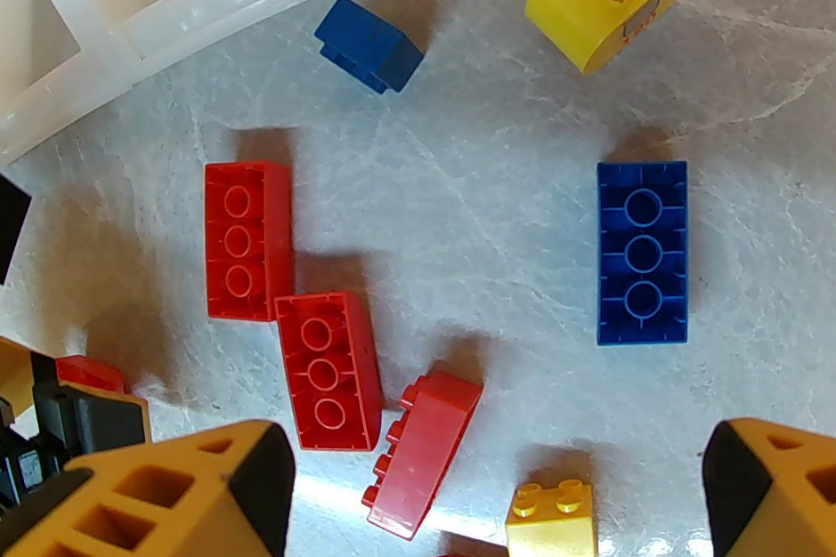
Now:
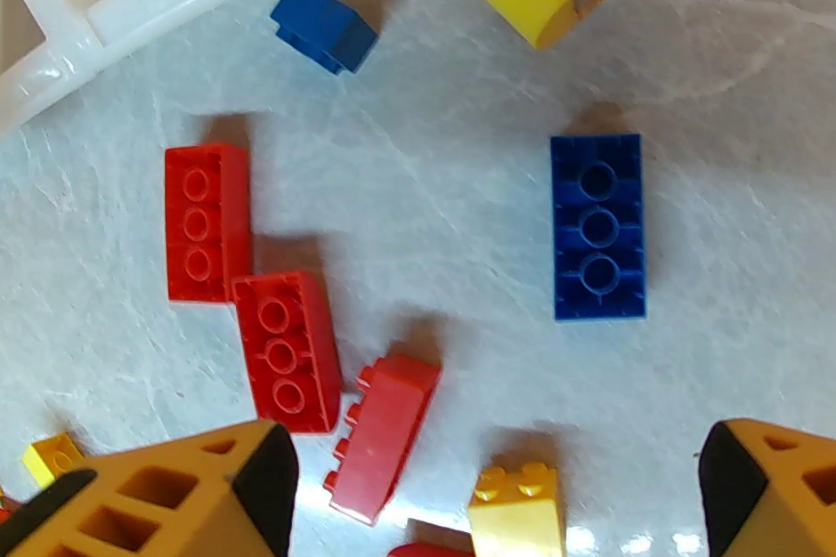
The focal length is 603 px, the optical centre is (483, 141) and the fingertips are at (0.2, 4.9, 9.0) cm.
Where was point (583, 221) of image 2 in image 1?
[628, 246]
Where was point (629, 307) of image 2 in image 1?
[670, 331]
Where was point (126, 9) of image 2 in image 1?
[164, 22]
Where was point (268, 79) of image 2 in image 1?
[310, 95]
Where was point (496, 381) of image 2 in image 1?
[536, 400]
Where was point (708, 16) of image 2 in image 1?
[751, 41]
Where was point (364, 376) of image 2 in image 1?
[406, 395]
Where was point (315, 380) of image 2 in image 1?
[357, 397]
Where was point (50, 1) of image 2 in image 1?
[84, 12]
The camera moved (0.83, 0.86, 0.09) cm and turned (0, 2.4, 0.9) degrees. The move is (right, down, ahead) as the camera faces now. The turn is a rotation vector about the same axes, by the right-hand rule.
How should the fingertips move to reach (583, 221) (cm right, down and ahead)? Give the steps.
In image 1: (628, 246)
Lens distortion: small, but the shift is too small to rely on once the turn is undone
Depth ≈ 20.4 cm
Right of the camera = (x - centre x) · depth / focal length = (583 - 483) · 20.4 / 603 = 3.4 cm
Down from the camera = (y - centre y) · depth / focal length = (221 - 141) · 20.4 / 603 = 2.7 cm
Offset = (right, down, depth) - fingertips = (3.4, 2.7, 20.4) - (0.2, 4.9, 9.0) = (3.2, -2.2, 11.4) cm
Between the fingers? no
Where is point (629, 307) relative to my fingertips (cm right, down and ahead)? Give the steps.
In image 1: (670, 331)
Lens distortion: too large to triangulate
Depth ≈ 19.9 cm
Right of the camera ≈ 5.1 cm
Down from the camera ≈ 5.8 cm
Offset = (right, down, depth) - fingertips = (5.1, 5.8, 19.9) - (0.2, 4.9, 9.0) = (4.9, 0.9, 10.9) cm
Between the fingers? no
